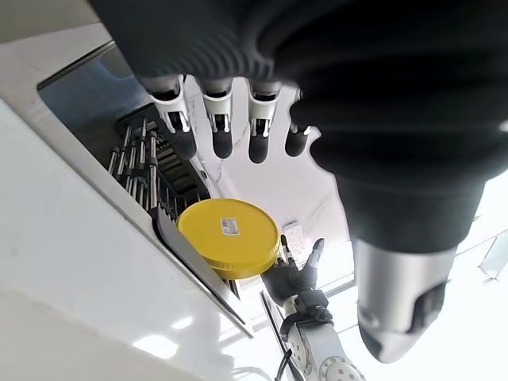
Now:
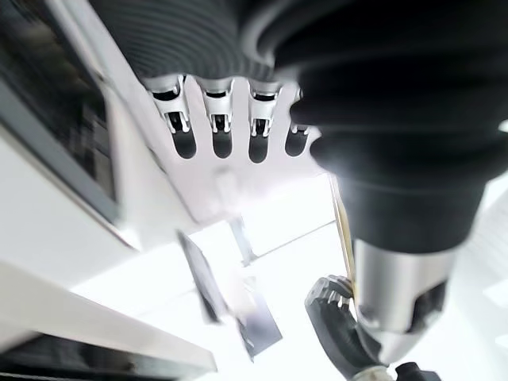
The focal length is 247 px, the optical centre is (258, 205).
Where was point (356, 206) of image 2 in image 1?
on the gripper
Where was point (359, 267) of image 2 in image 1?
on the gripper
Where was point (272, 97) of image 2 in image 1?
on the gripper
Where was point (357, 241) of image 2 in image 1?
on the gripper
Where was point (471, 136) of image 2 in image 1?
on the gripper
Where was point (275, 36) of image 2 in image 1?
on the gripper
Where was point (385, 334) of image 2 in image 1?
on the gripper
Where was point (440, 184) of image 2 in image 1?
on the gripper
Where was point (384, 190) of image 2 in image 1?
on the gripper
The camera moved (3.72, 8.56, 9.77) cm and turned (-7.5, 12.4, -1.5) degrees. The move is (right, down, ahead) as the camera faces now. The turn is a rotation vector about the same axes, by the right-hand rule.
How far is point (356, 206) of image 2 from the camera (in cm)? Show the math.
In image 1: it moves with the camera, so can't triangulate
Estimated depth ≈ 7.0 cm
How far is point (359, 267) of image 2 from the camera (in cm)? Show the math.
In image 1: it moves with the camera, so can't triangulate
Estimated depth ≈ 8.5 cm
